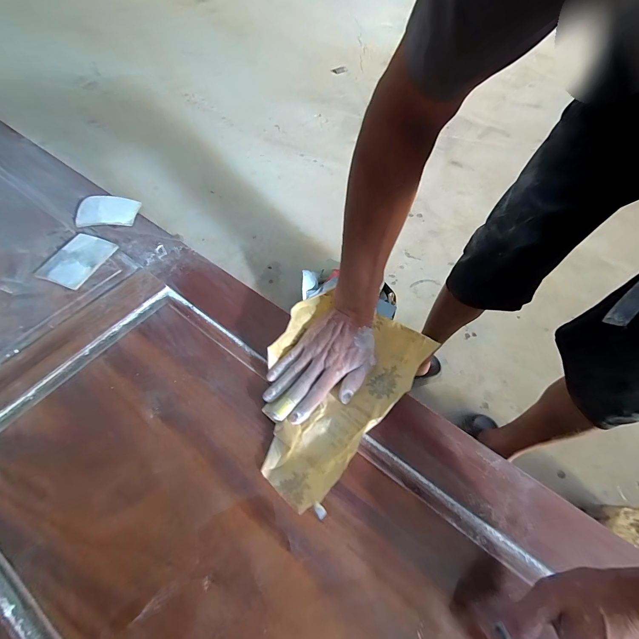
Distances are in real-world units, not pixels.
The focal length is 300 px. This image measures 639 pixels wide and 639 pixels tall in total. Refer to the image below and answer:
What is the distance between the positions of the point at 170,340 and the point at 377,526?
353 mm

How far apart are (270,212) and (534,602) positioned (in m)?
1.206

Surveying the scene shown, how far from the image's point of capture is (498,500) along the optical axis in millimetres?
355

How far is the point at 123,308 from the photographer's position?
0.453 metres

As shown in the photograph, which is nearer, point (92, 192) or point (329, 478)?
point (329, 478)

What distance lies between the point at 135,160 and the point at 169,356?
1.289 metres

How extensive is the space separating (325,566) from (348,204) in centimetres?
39.1

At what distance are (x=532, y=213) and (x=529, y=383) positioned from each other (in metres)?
0.636

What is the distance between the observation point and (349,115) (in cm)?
157.0

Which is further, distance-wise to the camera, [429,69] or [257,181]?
[257,181]

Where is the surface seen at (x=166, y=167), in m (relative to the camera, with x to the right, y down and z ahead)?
(-0.653, -0.646, 1.293)

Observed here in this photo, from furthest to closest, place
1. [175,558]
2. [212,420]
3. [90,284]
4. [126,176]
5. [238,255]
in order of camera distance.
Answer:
[126,176] → [238,255] → [90,284] → [212,420] → [175,558]

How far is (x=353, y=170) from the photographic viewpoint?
0.333 metres

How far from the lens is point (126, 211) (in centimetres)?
54.7

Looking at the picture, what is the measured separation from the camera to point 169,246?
1.712ft

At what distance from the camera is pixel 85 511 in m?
0.322

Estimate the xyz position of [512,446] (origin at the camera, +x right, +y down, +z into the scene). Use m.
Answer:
(0.427, 0.280, 0.671)

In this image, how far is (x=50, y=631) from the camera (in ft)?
0.901

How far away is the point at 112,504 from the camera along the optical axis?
32.7 centimetres

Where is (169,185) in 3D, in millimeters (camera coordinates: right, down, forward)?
(-595, -532, 1207)

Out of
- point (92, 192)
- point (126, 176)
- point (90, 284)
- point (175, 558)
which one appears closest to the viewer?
point (175, 558)

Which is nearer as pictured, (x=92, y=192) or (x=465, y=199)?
(x=92, y=192)

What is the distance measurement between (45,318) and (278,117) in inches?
58.90
